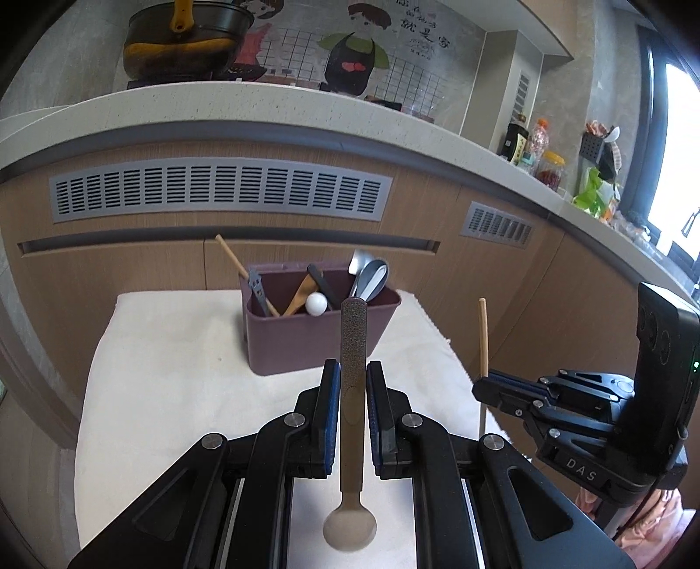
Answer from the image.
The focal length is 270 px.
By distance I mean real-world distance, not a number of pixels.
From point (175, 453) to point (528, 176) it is 29.6 inches.
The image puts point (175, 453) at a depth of 7.7 inches.
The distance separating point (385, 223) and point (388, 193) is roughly 2.1 inches.
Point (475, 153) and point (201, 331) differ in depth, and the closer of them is point (201, 331).
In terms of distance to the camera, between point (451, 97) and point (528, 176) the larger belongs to point (451, 97).
